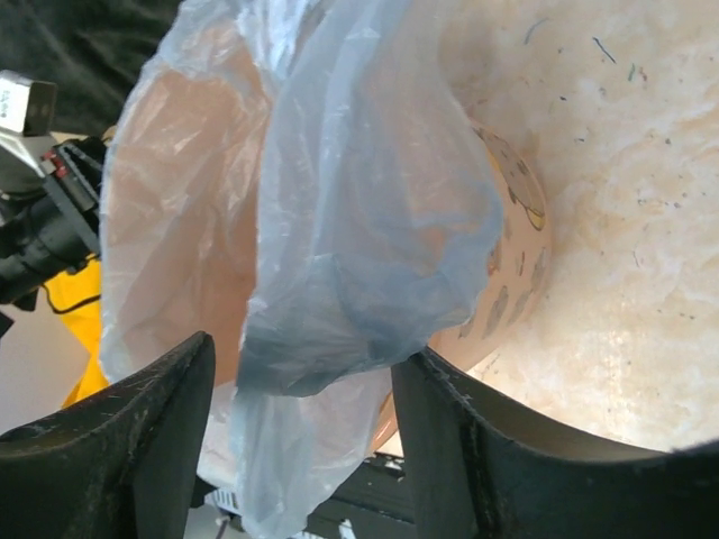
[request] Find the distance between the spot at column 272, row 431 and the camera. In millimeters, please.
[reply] Approximately 156 mm.
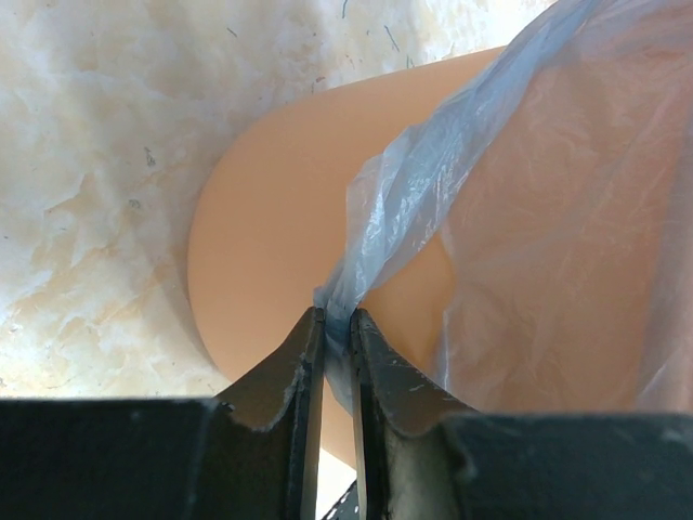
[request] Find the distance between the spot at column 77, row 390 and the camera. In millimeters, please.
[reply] Approximately 233 mm.
